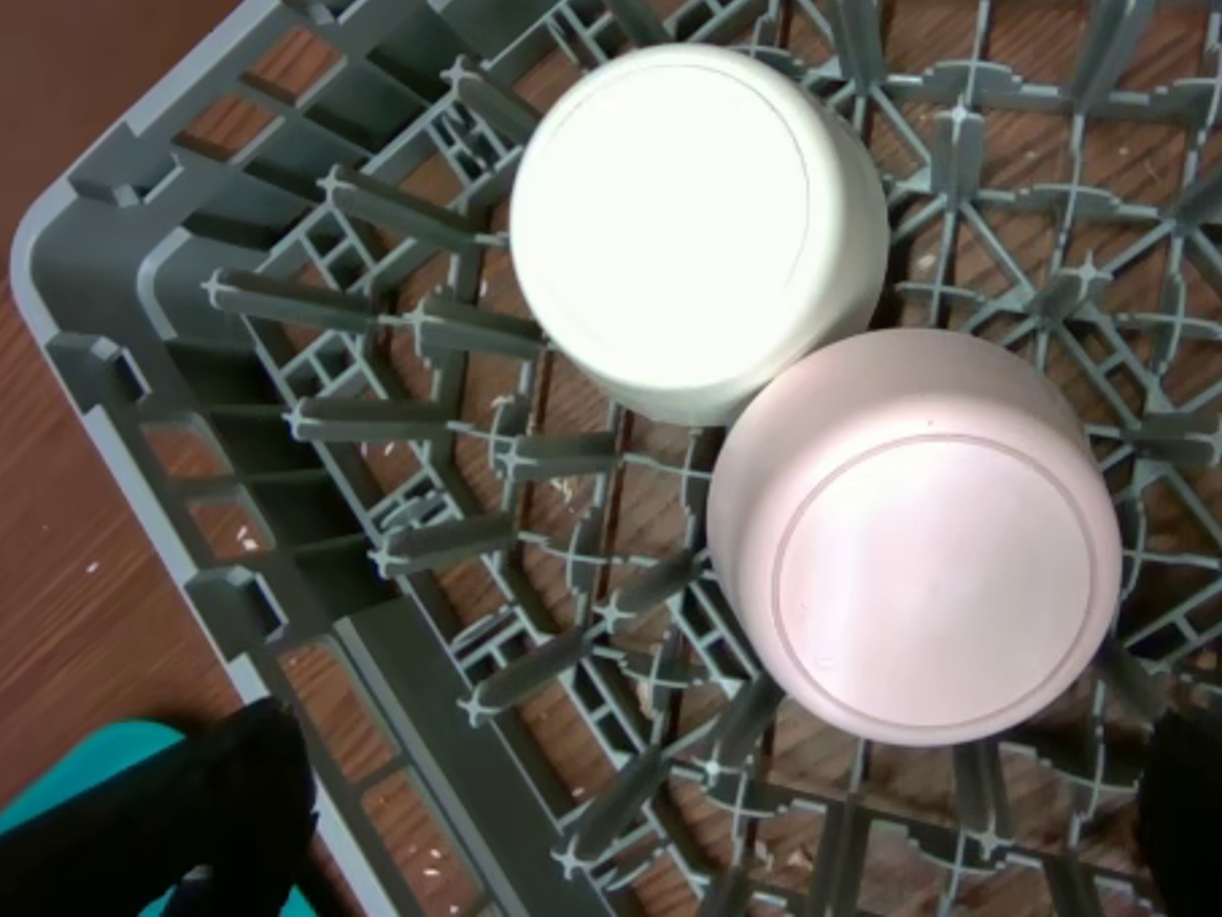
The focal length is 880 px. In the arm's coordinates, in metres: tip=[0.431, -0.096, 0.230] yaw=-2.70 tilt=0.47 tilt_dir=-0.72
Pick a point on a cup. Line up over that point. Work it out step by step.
Cup: pixel (913, 535)
Going straight down, the gripper lands at: (828, 567)
Error right in the image ~ 0.021 m
Error up in the image ~ 0.009 m
Image right, in the arm's axes = (cos(yaw), sin(yaw)) = (cos(-2.70), sin(-2.70)) = (-0.904, -0.427)
Image up, in the arm's axes = (-sin(yaw), cos(yaw)) = (0.427, -0.904)
Move = error right * image right + error up * image up = 0.021 * (-0.904, -0.427) + 0.009 * (0.427, -0.904) = (-0.015, -0.017) m
Target = tip + move = (0.431, -0.096) + (-0.015, -0.017) = (0.416, -0.113) m
Distance to move = sqrt((-0.015)**2 + (-0.017)**2) = 0.023 m
Lined up already (within 0.02 m)? 0.023 >= 0.02, so no
